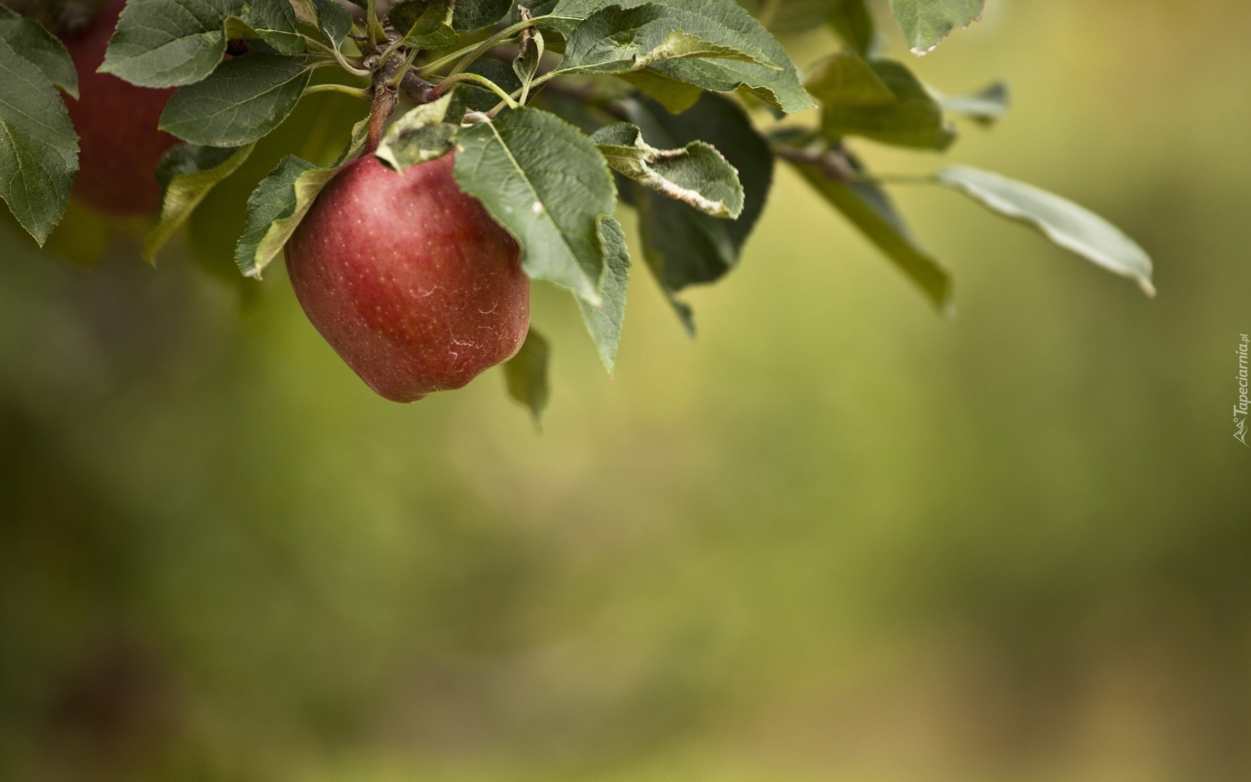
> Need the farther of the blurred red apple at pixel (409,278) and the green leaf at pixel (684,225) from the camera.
the green leaf
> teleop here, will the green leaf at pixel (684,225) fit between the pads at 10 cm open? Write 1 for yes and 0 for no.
1
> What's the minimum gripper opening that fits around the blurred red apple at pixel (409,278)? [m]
0.065 m
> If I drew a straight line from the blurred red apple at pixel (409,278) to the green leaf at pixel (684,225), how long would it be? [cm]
17.0 cm
